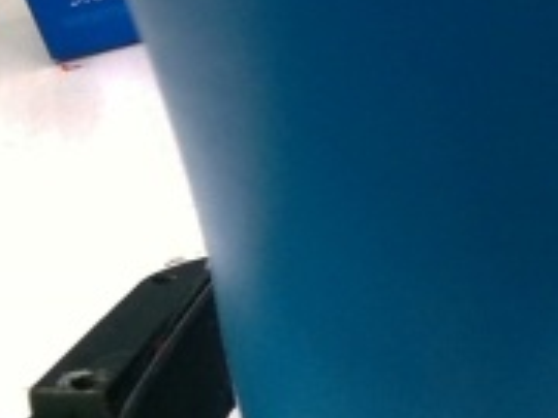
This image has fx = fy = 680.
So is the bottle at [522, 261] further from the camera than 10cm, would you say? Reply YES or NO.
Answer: NO
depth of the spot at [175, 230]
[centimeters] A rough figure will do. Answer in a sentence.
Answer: The spot at [175, 230] is at a depth of 24cm.
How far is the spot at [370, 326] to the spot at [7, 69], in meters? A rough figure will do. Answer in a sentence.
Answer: The actual distance between the spot at [370, 326] and the spot at [7, 69] is close to 0.36m.
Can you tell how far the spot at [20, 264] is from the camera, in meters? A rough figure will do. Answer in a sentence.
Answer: The estimated depth of the spot at [20, 264] from the camera is 0.24m.
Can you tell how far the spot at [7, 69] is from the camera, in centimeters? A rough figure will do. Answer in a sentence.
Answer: In camera coordinates, the spot at [7, 69] has a depth of 38cm.
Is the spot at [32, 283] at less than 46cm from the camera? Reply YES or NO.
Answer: YES
